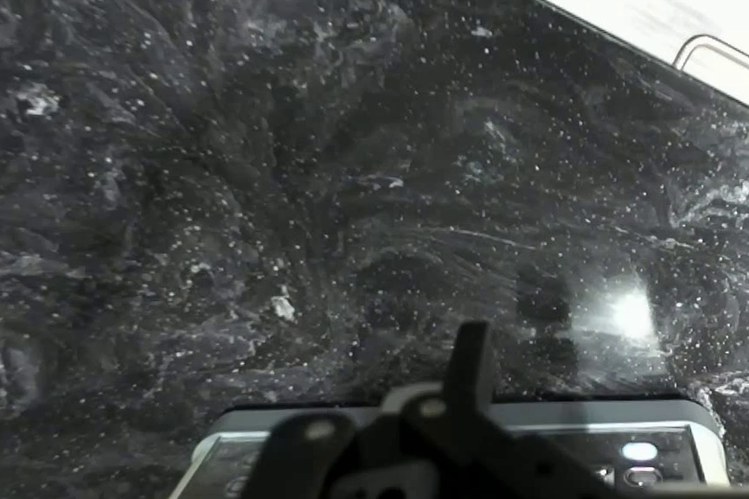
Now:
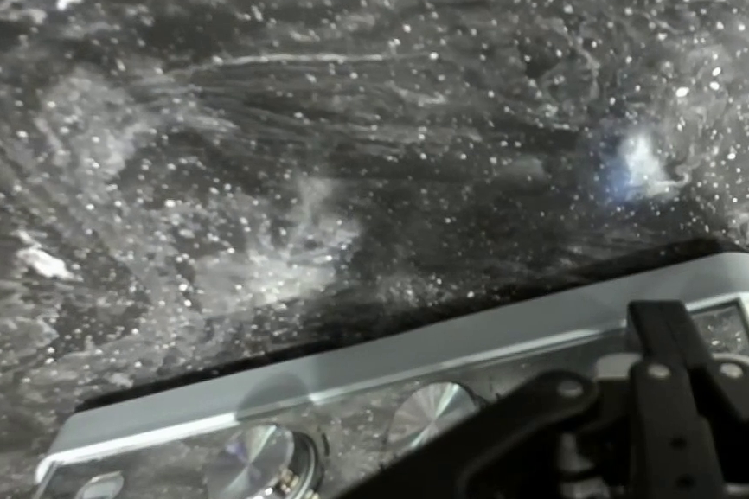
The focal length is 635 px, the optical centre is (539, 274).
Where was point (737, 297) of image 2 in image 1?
[688, 424]
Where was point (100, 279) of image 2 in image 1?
[308, 325]
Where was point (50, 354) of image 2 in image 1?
[239, 366]
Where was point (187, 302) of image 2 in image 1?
[350, 353]
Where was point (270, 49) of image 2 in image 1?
[480, 230]
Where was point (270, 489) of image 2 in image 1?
hidden
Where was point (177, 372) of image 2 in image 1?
[312, 399]
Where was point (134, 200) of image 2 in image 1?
[361, 285]
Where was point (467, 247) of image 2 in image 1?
[535, 361]
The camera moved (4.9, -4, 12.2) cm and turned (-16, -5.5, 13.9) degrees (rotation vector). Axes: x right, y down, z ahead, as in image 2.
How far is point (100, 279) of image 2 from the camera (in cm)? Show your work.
Same point in image 1: (308, 325)
Lens distortion: small
Without the rotation = (308, 325) rotated by (16, 5.5, -13.9) degrees = (371, 195)
Disparity in x = 371 - 100 = 271 px
Pixels from centre = 371 - 539 = -168 px
Depth = (focal length · move right - pixels from centre · move ahead) / disparity = (635 · 4.9 - (-168) · 12.2) / 271 = (3111.5 - (-2049.6)) / 271 = 5161.1 / 271 = 19.0 cm
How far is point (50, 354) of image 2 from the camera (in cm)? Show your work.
Same point in image 1: (239, 366)
Lens distortion: small
Without the rotation = (239, 366) rotated by (16, 5.5, -13.9) degrees = (322, 248)
Disparity in x = 322 - 50 = 272 px
Pixels from centre = 322 - 539 = -217 px
Depth = (focal length · move right - pixels from centre · move ahead) / disparity = (635 · 4.9 - (-217) · 12.2) / 272 = (3111.5 - (-2647.4)) / 272 = 5758.9 / 272 = 21.2 cm
